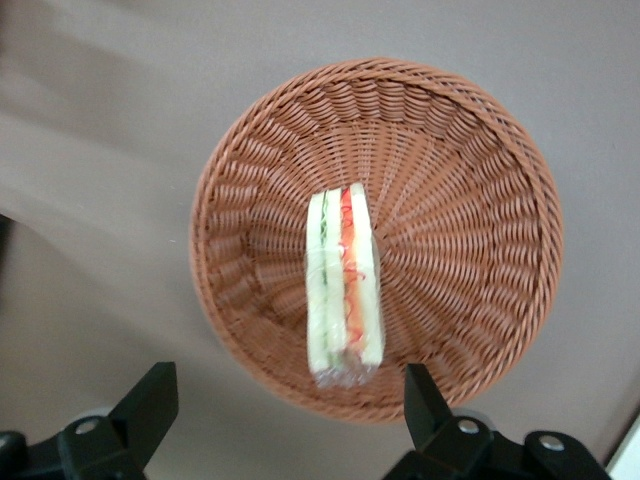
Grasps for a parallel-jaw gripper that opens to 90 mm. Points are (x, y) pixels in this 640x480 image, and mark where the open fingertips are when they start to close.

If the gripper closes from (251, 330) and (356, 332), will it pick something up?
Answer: No

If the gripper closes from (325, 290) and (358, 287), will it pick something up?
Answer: No

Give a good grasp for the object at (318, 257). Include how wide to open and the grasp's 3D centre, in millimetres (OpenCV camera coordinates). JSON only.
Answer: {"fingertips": [[286, 298], [403, 285]], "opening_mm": 84, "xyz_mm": [15, 33, 278]}

